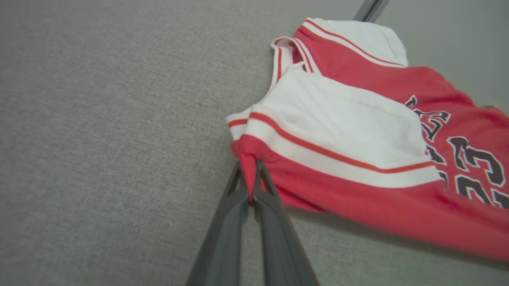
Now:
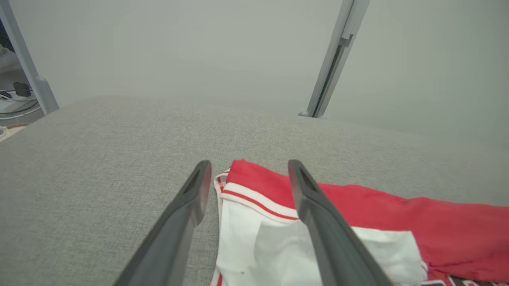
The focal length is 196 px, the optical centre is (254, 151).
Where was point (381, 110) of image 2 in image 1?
[423, 51]
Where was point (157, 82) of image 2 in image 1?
out of view
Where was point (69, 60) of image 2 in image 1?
out of view
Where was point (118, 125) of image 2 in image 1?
out of view
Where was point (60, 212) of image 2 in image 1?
[136, 26]
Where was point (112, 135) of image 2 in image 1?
out of view
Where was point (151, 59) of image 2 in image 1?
out of view
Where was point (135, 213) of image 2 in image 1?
[200, 41]
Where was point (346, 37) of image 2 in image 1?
out of view
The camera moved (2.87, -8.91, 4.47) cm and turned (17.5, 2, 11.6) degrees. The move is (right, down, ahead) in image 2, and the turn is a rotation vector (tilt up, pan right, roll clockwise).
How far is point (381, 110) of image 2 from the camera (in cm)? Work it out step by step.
In image 1: (423, 51)
Lens distortion: too large to triangulate
Depth ≈ 69.2 cm
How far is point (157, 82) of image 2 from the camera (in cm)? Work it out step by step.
In image 1: out of view, so can't triangulate
Depth ≈ 67.4 cm
